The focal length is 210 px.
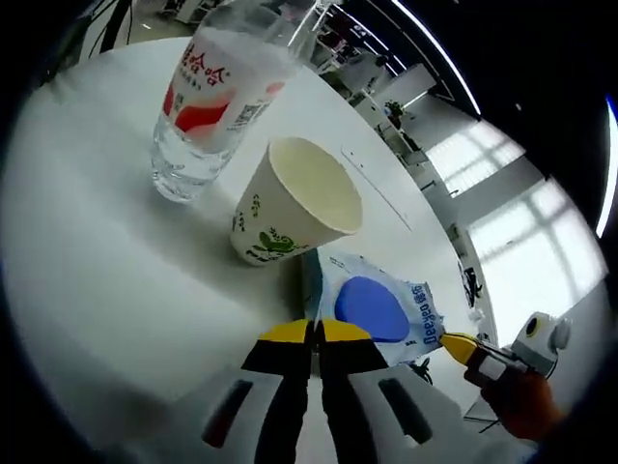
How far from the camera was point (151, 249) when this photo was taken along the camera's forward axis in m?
0.100

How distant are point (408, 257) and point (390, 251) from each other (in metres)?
0.090

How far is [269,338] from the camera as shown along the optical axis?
8.6 centimetres

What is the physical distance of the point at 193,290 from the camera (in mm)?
111

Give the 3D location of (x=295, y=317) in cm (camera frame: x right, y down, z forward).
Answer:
(-1.6, 7.1, 15.6)

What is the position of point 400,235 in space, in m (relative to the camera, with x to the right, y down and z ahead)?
(0.185, 0.011, 0.419)

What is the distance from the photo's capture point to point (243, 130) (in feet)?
0.308

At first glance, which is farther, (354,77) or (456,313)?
(354,77)

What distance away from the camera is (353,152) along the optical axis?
17.80 inches

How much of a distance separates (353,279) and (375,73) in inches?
107.63

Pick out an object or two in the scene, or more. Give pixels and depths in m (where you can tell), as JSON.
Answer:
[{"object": "white table", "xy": [87, 271]}, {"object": "paper cup", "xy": [294, 203], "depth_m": 0.090}, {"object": "water bottle", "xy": [217, 97]}]

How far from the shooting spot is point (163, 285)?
0.097 metres

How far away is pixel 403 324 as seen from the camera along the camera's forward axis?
19.4cm

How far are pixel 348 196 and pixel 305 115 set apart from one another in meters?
0.312

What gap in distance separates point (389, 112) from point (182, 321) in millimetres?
3808

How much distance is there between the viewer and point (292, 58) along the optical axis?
65 millimetres

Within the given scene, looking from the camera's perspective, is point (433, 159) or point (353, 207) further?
point (433, 159)

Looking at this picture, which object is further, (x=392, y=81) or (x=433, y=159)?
(x=392, y=81)
